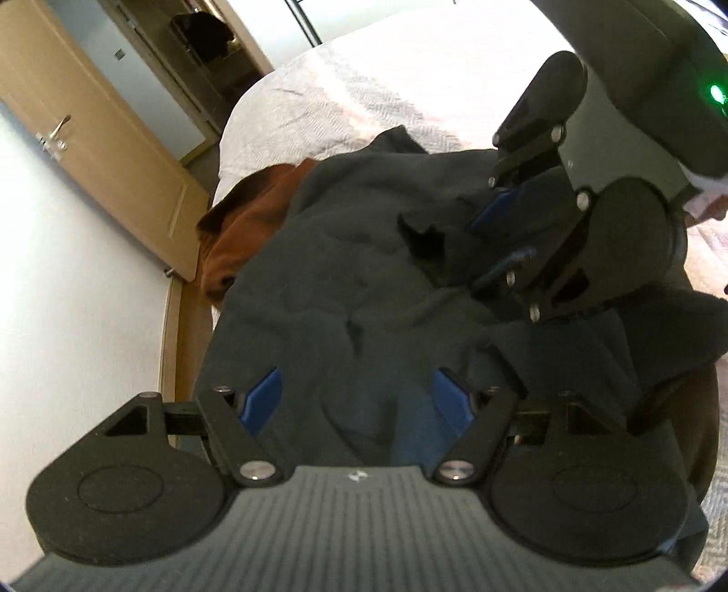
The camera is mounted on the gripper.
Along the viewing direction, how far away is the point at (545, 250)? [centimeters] approximately 12.9 cm
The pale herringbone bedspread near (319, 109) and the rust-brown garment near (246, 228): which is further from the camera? the pale herringbone bedspread
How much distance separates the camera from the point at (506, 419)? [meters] approximately 0.084 m
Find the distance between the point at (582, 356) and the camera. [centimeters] approximately 16.2 cm
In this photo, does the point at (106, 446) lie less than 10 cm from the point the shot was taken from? yes
